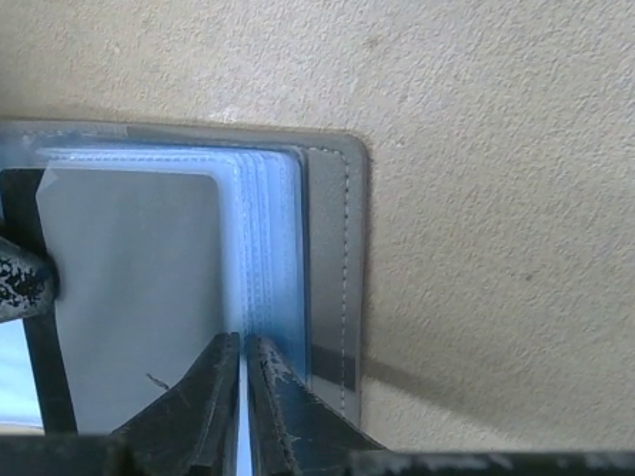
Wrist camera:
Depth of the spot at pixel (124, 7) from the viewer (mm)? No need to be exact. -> 137 millimeters.
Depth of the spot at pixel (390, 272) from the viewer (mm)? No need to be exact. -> 140 millimeters.
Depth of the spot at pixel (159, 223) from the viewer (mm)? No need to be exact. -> 146 millimeters.
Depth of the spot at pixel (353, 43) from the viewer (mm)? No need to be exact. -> 124 millimeters.
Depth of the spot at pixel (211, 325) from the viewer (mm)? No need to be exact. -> 153 millimeters.
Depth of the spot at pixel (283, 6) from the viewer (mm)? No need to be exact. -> 126 millimeters.
